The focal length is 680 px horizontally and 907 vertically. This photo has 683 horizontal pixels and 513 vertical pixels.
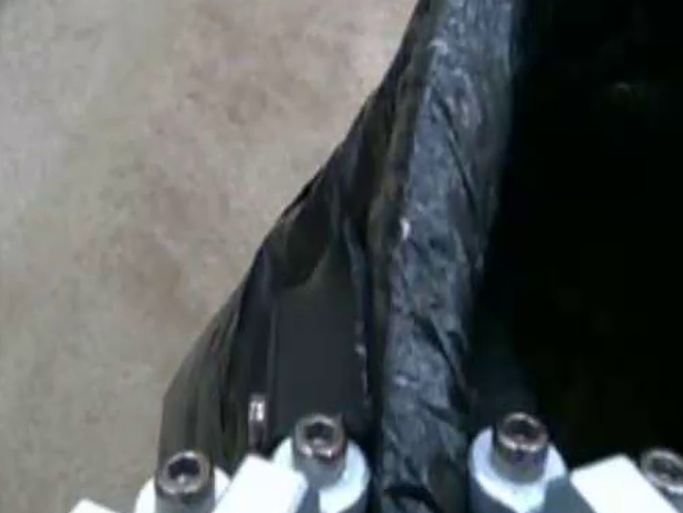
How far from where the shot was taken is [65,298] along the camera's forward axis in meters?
0.477

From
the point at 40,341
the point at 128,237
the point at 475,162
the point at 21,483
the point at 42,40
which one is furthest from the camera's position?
the point at 42,40

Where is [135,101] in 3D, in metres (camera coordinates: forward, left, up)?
(0.567, 0.174, 0.098)

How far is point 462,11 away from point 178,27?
1.776 feet

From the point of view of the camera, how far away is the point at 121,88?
57.1 cm

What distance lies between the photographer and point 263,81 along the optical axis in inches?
23.51

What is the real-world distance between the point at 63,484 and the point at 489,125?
0.389 metres

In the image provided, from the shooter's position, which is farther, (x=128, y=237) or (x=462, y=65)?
(x=128, y=237)

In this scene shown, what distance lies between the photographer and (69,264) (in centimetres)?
49.0

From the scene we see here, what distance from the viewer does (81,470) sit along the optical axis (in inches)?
16.71

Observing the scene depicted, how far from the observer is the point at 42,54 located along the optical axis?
0.577m

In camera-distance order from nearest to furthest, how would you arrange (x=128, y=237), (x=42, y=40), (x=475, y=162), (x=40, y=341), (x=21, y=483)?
(x=475, y=162)
(x=21, y=483)
(x=40, y=341)
(x=128, y=237)
(x=42, y=40)

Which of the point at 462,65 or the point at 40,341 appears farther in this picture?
the point at 40,341

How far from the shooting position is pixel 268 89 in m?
0.593

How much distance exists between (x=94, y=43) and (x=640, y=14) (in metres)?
0.509

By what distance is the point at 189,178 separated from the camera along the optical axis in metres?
0.540

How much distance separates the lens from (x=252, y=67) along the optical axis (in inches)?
23.71

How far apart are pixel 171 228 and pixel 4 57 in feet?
0.657

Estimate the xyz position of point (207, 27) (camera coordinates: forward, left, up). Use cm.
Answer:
(61.8, 12.2, 15.7)

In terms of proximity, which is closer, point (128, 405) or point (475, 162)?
point (475, 162)

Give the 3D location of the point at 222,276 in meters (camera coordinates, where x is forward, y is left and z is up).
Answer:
(0.503, 0.089, -0.011)

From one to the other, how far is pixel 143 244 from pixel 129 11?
0.650ft

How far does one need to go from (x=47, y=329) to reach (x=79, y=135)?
137 millimetres
